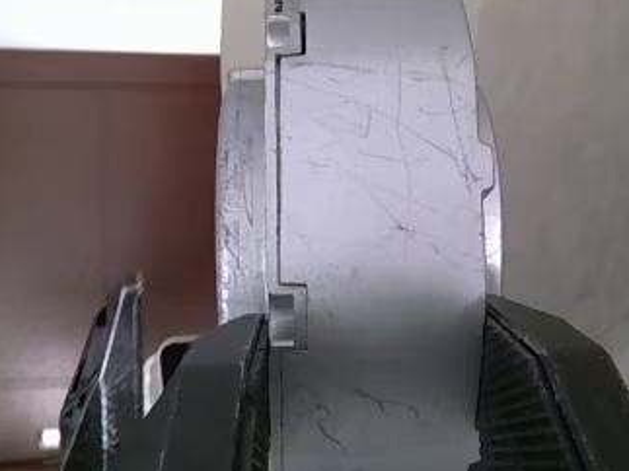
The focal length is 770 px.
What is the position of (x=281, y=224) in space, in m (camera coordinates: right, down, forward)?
(-0.004, -0.001, 0.093)

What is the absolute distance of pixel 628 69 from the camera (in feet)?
0.509

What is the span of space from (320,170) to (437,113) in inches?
0.66

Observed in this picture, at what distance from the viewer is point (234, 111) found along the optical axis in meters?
0.110

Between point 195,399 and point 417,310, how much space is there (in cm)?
3.1

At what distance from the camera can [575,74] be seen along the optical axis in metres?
0.172

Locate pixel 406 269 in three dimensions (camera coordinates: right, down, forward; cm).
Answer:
(1.1, 0.4, 9.2)

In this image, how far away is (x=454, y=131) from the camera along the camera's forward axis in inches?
3.81

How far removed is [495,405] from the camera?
8.7 centimetres

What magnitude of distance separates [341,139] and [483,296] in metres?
0.026

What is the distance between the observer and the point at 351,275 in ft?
0.302

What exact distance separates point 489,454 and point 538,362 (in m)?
0.019

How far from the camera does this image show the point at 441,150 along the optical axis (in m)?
0.096

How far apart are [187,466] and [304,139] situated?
0.044m

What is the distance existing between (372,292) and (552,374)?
0.082ft

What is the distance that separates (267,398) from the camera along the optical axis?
9.1 centimetres

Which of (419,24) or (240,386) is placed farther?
(419,24)

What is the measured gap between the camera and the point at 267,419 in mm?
90

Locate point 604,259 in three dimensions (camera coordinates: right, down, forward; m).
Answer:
(0.061, 0.005, 0.164)
